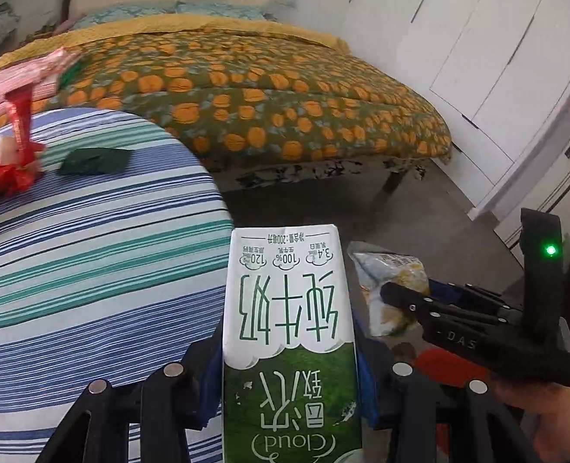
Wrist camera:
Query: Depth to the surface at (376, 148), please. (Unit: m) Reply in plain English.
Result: Along the camera's viewing axis, the surface at (376, 148) is 0.693 meters out.
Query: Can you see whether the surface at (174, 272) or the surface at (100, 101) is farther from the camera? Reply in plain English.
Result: Ranking the surface at (174, 272) and the surface at (100, 101) by depth, the farther comes out as the surface at (100, 101).
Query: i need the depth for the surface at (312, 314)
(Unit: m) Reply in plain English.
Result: The depth of the surface at (312, 314) is 0.095 meters.
